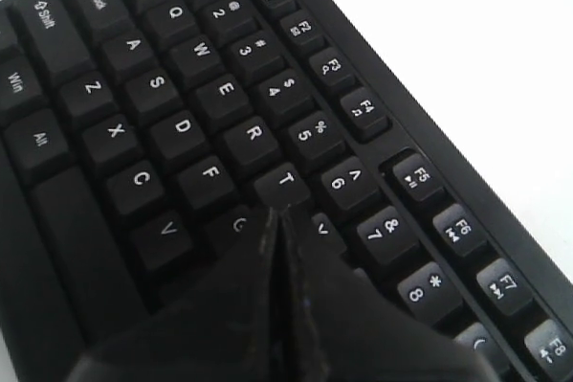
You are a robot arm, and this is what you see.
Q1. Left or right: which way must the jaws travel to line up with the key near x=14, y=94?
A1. The key near x=14, y=94? left.

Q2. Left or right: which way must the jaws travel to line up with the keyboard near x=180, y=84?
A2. The keyboard near x=180, y=84? left.

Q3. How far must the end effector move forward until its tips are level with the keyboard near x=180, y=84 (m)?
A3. 0.057 metres.

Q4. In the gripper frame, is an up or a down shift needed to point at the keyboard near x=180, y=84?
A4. You'd move up.

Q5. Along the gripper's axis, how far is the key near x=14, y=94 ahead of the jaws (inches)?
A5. Estimated 2.1 inches.

